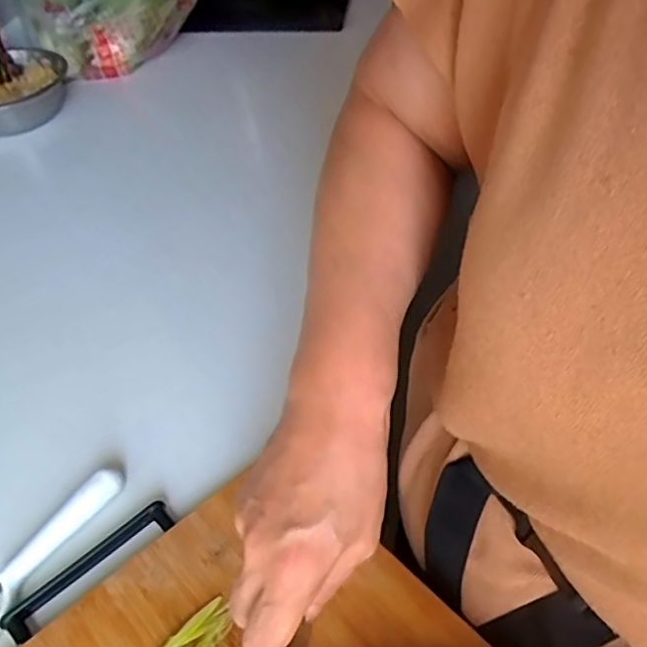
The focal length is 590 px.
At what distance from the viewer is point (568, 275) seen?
0.636ft

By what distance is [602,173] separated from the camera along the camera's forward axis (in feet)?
0.571

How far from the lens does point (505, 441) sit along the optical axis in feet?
0.818

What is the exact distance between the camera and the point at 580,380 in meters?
0.199

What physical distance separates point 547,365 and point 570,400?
0.60 inches

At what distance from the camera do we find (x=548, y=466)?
229 millimetres

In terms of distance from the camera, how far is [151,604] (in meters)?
0.376

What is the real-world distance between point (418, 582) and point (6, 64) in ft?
3.002

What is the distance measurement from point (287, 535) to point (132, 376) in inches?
37.43

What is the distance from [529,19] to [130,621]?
0.386m

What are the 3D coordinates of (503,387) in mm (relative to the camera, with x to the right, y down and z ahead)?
(73, 26, 232)

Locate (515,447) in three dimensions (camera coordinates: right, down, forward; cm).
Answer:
(8.4, 5.4, 24.5)

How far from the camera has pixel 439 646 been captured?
330 millimetres

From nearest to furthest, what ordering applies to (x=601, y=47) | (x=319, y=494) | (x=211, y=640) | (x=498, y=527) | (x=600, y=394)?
(x=601, y=47) < (x=600, y=394) < (x=319, y=494) < (x=498, y=527) < (x=211, y=640)

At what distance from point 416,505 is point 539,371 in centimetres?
19.9

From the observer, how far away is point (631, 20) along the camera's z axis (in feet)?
0.519

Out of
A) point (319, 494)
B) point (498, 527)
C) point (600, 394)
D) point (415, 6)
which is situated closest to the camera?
point (600, 394)

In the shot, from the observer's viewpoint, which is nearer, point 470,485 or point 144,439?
point 470,485

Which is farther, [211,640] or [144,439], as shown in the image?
[144,439]

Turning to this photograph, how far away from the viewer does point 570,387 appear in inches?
8.01

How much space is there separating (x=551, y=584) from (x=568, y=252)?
196mm

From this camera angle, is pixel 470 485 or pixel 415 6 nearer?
pixel 415 6

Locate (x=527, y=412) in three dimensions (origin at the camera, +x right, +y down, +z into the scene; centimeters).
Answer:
(8.2, 3.6, 22.6)
